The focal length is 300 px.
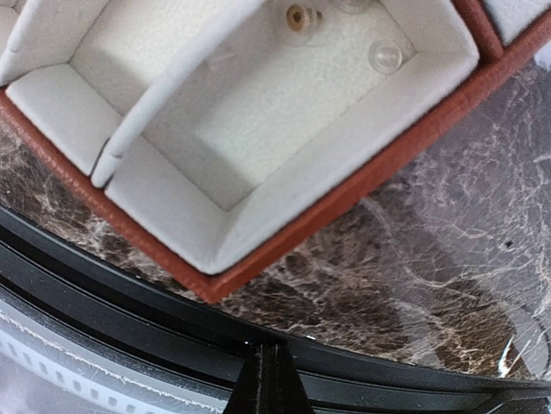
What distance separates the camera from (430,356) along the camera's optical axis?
9.9 cm

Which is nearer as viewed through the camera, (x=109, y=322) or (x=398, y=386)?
(x=109, y=322)

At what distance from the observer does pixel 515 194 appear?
0.206 ft

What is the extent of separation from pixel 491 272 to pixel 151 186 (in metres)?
0.101

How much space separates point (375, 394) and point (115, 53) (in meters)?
0.156

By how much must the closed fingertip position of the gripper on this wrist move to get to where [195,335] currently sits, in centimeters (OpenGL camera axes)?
(-2.5, 0.8, 0.0)

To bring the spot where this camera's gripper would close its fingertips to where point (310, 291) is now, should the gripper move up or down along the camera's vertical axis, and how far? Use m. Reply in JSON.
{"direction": "up", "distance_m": 0.029}

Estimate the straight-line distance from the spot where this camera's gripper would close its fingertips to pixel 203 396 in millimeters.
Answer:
48

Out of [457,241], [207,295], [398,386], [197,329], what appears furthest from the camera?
[398,386]

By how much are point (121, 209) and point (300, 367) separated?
0.300 feet

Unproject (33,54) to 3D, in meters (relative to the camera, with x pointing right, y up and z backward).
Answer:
(-0.039, 0.025, -0.033)

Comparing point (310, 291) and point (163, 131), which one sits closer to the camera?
point (163, 131)

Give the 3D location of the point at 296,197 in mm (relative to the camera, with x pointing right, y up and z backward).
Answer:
(4, 1, -41)

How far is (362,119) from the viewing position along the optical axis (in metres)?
0.043

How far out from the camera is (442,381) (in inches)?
4.45

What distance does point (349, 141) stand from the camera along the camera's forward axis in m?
0.041

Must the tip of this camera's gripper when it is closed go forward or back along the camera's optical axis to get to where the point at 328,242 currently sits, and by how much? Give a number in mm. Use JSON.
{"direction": "back", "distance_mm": 23}

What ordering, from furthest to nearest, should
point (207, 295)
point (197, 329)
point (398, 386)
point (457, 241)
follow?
point (398, 386), point (197, 329), point (457, 241), point (207, 295)

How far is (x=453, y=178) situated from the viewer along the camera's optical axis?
0.061m

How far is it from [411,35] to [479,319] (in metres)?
0.104

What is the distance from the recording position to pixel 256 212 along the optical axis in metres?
0.049

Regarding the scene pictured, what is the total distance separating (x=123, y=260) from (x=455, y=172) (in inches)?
3.53

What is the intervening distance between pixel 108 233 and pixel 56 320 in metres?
0.064

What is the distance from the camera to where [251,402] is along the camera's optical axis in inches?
2.40

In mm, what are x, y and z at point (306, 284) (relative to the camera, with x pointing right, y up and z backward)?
(11, -21, -78)

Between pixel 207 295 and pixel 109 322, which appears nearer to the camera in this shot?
pixel 207 295

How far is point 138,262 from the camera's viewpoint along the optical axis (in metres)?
0.076
